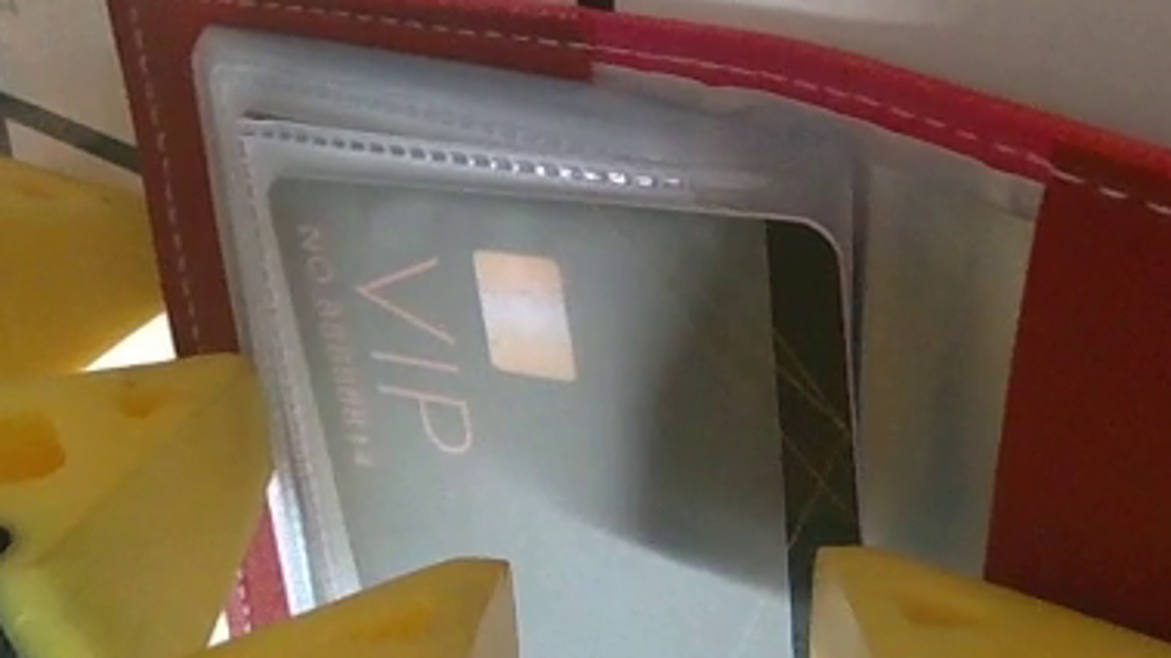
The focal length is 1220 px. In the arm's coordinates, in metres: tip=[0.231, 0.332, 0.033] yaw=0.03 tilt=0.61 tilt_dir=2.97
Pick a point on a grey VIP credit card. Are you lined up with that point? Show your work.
Grey VIP credit card: at (638, 437)
Where the gripper would land, going straight down: (759, 518)
Error right in the image ≈ -0.011 m
Error up in the image ≈ 0.005 m
Image right, in the arm's axes = (cos(yaw), sin(yaw)) = (cos(0.03), sin(0.03)) = (1.000, 0.030)
Image up, in the arm's axes = (-sin(yaw), cos(yaw)) = (-0.030, 1.000)
Move = error right × image right + error up × image up = -0.011 × (1.000, 0.030) + 0.005 × (-0.030, 1.000) = (-0.011, 0.005) m
New position = tip + move = (0.231, 0.332) + (-0.011, 0.005) = (0.220, 0.337) m
Distance to move = √((-0.011)² + 0.005²) = 0.012 m
Lined up (within 0.02 m)? 0.012 < 0.02, so yes
